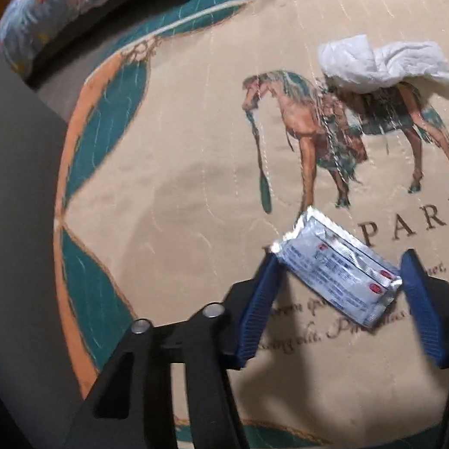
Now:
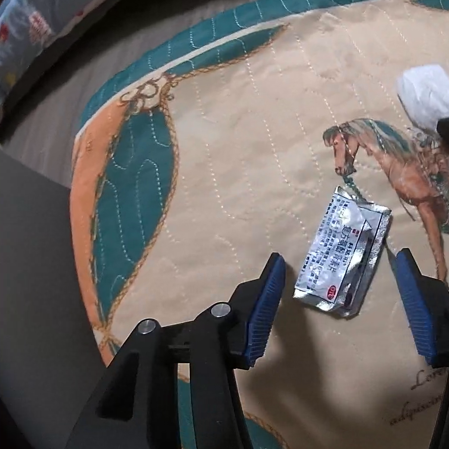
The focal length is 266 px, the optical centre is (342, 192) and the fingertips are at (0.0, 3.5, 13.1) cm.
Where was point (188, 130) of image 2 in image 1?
[158, 77]
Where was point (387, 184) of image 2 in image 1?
[279, 120]
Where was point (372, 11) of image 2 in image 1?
out of view
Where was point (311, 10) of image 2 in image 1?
out of view
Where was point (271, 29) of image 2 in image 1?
[236, 6]
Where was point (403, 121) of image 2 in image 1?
[314, 75]
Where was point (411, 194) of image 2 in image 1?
[297, 129]
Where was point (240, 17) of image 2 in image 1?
out of view
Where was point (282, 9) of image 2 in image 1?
out of view
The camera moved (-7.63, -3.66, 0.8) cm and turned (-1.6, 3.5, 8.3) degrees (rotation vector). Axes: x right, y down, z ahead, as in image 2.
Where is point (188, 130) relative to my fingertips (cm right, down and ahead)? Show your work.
Same point in image 1: (158, 77)
Lens distortion: too large to triangulate
Estimated depth: about 14.3 cm
Right of the camera: about -9.6 cm
Down from the camera: about -3.8 cm
Offset = (right, down, depth) - fingertips = (-9.6, -3.8, 14.3) - (0.0, 3.5, 13.1) = (-9.6, -7.3, 1.2) cm
Between the fingers? no
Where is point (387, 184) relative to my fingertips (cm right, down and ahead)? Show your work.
Same point in image 1: (279, 120)
Lens distortion: small
Without the rotation = (279, 120) rotated by (1.6, -3.5, -8.3) degrees = (250, 122)
Shift in x = 250 - 387 = -137 px
Pixels from centre = 250 - 342 = -92 px
Depth = (focal length * move right - pixels from centre * move ahead) / shift = (266 * (-7.63) - (-92) * 0.8) / (-137) = (-2029.58 - (-73.6)) / (-137) = -1955.98 / (-137) = 14.3 cm
Right of the camera = (x - centre x) * depth / focal length = (387 - 342) * 14.3 / 266 = 2.4 cm
Down from the camera = (y - centre y) * depth / focal length = (184 - 192) * 14.3 / 266 = -0.4 cm
Offset = (right, down, depth) - fingertips = (2.4, -0.4, 14.3) - (0.0, 3.5, 13.1) = (2.4, -3.9, 1.2) cm
Between the fingers? no
